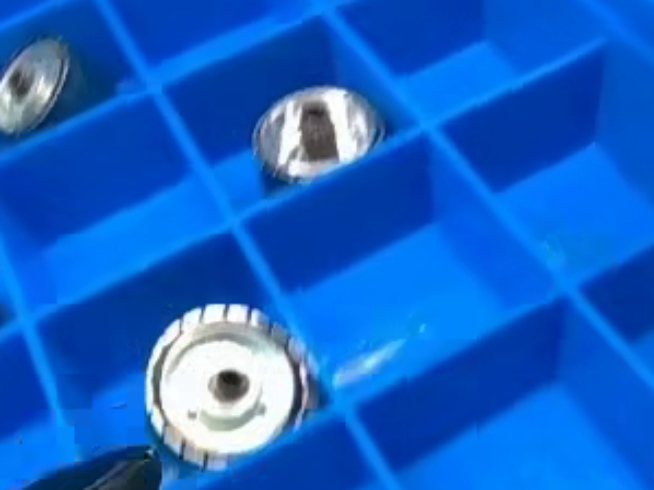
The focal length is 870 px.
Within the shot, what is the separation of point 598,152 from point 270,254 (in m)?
0.098

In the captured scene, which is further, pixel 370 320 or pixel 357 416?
pixel 370 320

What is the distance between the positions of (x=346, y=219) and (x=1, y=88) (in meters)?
0.114

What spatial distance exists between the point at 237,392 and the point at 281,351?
14 mm

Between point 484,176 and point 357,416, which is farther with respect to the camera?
point 484,176

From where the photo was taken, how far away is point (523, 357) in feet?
0.625

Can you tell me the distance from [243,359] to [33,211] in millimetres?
84

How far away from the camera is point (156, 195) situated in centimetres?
25.6

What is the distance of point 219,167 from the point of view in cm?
26.0

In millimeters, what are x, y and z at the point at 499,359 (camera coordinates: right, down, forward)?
(38, 26, 187)

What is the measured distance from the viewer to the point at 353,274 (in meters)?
0.232

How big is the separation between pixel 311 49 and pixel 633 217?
0.100m

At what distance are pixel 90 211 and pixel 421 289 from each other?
0.317 ft

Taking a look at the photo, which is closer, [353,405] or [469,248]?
[353,405]

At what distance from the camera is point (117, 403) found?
0.700 ft

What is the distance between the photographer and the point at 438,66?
271 mm

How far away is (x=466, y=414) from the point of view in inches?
7.67

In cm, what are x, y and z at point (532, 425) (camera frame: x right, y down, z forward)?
(4.8, 4.3, 19.9)

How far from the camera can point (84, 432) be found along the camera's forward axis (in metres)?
0.191

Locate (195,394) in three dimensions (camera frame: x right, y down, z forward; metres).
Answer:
(-0.029, 0.034, 0.190)

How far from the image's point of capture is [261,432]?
0.185 m
